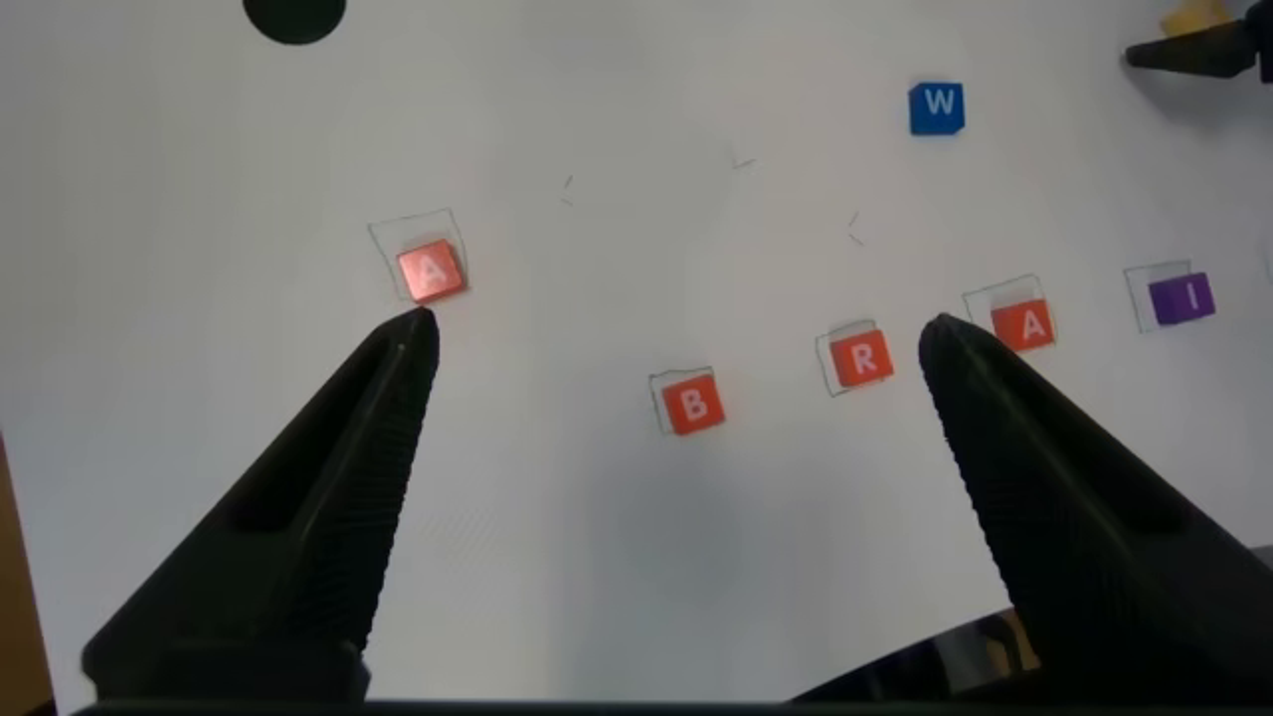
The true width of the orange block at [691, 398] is 1.3 inches.
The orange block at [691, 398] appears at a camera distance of 15.0 inches.
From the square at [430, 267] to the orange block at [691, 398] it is 6.7 inches.
